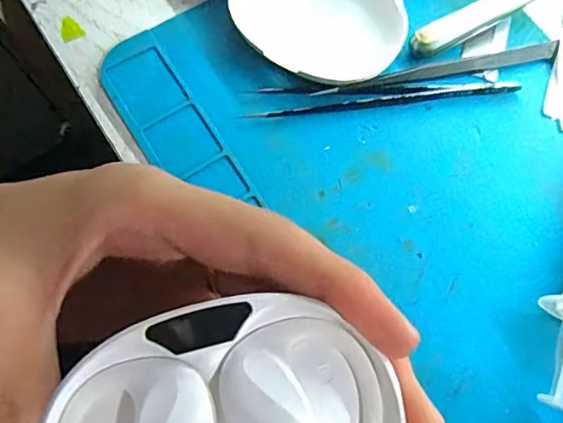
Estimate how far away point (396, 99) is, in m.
0.259
